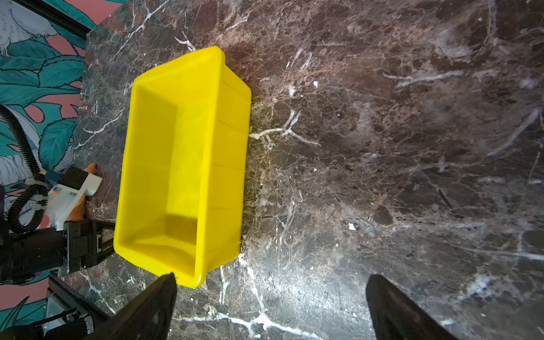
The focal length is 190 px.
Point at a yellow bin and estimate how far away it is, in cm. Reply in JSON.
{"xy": [178, 225], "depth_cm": 30.8}
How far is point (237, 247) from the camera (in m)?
0.24
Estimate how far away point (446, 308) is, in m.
0.15
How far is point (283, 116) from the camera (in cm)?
23.9
